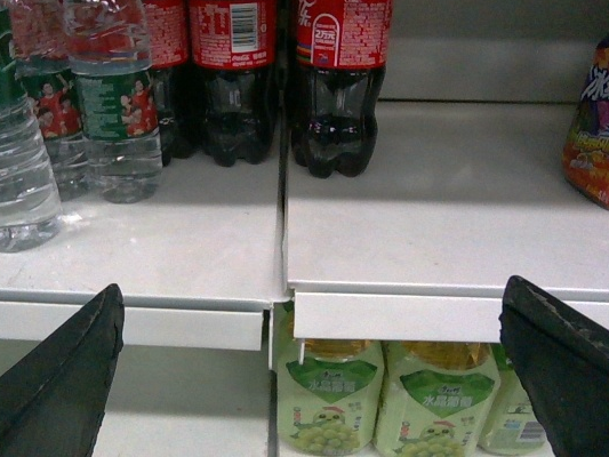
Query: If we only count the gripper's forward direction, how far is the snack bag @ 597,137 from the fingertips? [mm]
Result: 277
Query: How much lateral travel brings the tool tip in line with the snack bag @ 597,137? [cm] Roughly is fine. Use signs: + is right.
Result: 26
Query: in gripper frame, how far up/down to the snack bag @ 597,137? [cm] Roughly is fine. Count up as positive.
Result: -8
